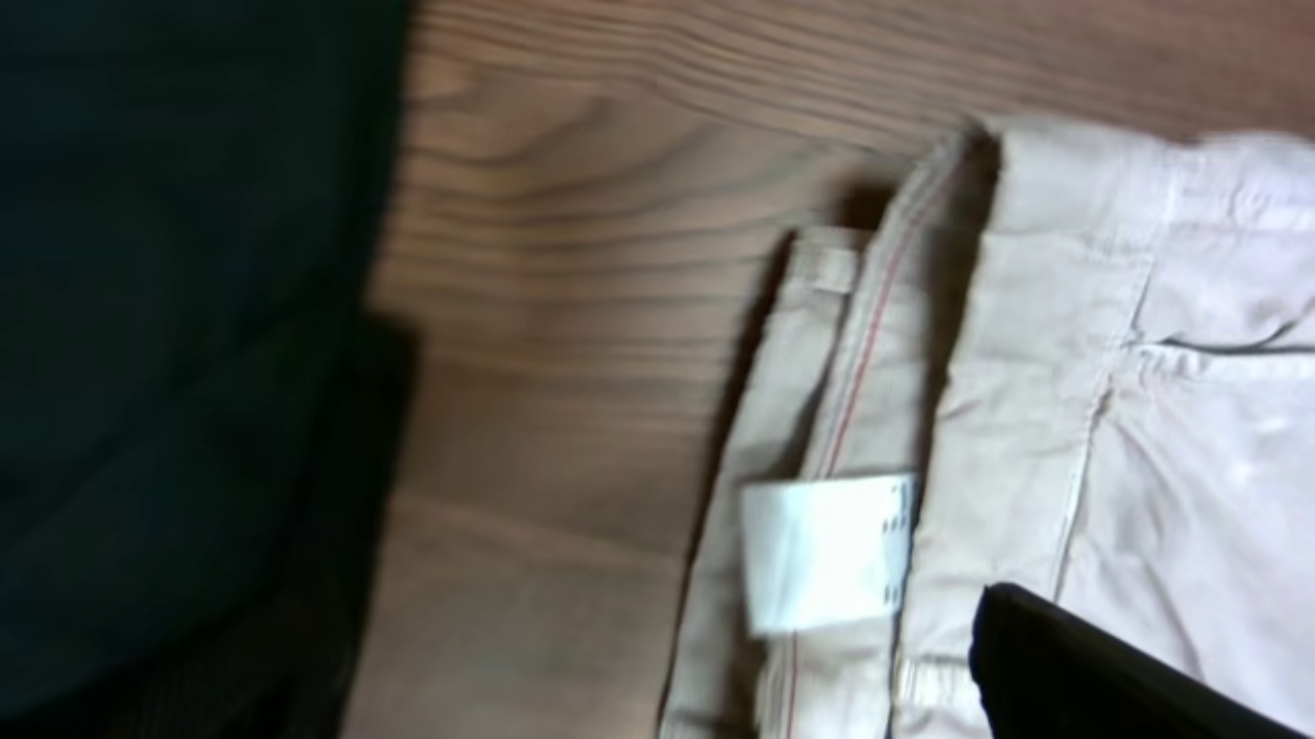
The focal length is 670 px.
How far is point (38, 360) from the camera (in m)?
0.17
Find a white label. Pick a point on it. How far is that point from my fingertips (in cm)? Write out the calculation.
Where the fingertips would meet: at (653, 607), depth ≈ 9.5 cm
White label: at (824, 553), depth ≈ 17.4 cm
Forward = object depth − fingertip depth = 17.4 − 9.5 = 7.9 cm
Right of the fingertips ≈ 4.4 cm
Down from the fingertips ≈ 1.4 cm
Distance = √(forward² + right² + down²) = √(7.9² + 4.4² + 1.4²) = 9.2 cm
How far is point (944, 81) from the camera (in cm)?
18.8
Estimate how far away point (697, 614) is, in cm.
20.2
